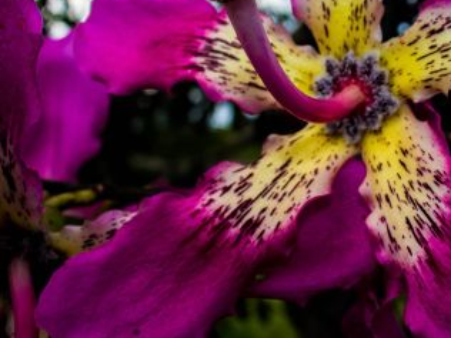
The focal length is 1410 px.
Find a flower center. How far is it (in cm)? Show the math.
Position in the image: (370, 90)
Endpoints: (347, 54), (368, 129)
Size in pixels = sqrt((368 - 347)**2 + (129 - 54)**2) = 78 px
Physical size ~ 1.7 cm
Depth = focal length * physical size / size in pixels = 1410 * 1.7 / 78 = 30.7 cm
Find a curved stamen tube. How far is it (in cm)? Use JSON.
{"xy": [243, 14], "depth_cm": 27.5}
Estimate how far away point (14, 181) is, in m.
0.302
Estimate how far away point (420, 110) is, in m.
0.307
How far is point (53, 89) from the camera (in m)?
0.377
